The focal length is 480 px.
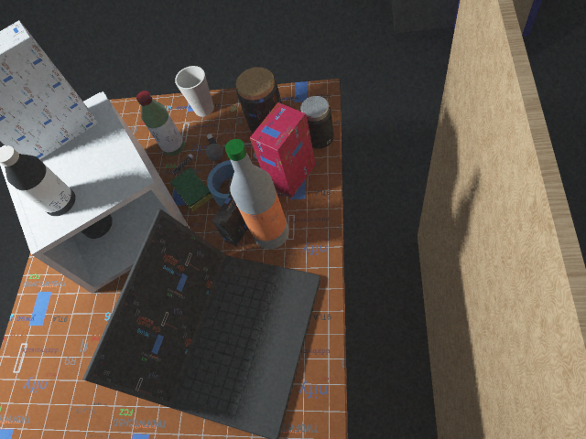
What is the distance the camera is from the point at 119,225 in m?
1.047

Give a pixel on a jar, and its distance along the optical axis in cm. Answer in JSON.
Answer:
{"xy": [257, 95], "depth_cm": 99.3}

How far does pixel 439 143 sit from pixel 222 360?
82.4 centimetres

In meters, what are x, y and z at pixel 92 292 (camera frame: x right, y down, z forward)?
(-0.421, 0.153, 0.990)

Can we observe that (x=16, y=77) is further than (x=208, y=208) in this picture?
No

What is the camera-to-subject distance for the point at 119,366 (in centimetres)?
76.8

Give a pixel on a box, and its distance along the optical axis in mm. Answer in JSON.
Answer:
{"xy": [230, 221], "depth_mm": 926}

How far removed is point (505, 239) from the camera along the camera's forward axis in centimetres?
73.8

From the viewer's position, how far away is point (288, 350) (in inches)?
34.07

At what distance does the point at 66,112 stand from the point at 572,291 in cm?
85.2

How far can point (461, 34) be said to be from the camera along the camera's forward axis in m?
0.987

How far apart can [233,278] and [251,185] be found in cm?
23.8

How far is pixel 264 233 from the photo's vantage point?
3.006ft

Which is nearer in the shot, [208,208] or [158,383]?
[158,383]

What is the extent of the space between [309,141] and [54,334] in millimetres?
654

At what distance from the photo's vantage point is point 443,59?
236.3 centimetres

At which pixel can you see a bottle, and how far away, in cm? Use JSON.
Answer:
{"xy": [256, 198], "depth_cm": 81.2}

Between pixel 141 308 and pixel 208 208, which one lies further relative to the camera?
pixel 208 208

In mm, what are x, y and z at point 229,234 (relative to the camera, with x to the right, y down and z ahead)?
(-126, 30, 943)

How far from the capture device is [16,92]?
79.7cm
